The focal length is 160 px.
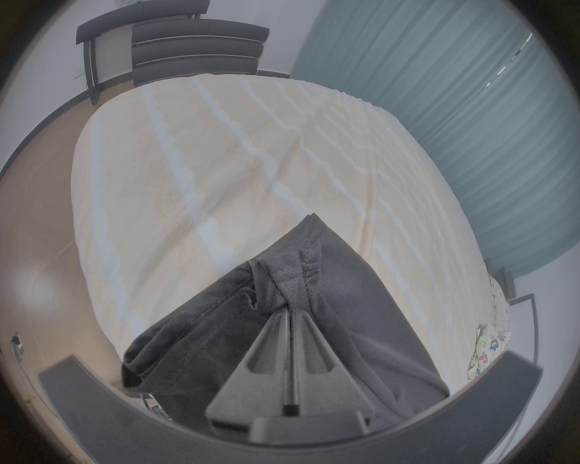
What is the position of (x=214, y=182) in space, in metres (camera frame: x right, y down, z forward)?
(-0.063, -0.042, 0.122)

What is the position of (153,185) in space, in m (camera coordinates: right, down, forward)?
(-0.109, -0.037, 0.098)

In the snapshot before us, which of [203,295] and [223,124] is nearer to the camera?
[203,295]

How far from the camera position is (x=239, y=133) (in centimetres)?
15.8

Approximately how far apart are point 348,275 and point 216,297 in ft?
0.31

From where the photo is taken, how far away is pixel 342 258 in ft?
0.38

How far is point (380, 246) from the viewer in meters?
0.17

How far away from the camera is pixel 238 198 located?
0.413 feet

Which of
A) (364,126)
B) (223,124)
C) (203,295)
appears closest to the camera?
(203,295)

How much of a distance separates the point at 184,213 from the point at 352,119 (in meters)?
0.43

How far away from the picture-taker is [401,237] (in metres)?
0.20

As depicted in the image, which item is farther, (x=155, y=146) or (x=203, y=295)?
(x=155, y=146)

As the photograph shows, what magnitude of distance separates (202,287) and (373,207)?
0.689 ft

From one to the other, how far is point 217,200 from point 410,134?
121.9 cm

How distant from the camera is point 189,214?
4.10 inches

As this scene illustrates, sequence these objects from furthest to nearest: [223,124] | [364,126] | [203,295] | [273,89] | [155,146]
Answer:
[364,126], [273,89], [223,124], [155,146], [203,295]

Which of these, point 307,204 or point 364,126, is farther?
point 364,126

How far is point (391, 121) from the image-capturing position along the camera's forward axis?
2.060ft

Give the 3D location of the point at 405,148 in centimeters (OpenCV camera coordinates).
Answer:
(43.6, -31.3, 46.1)

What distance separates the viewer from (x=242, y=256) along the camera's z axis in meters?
0.11

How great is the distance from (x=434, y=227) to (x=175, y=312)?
45.7 cm

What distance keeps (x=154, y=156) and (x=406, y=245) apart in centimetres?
32.6

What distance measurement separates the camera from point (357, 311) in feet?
0.35
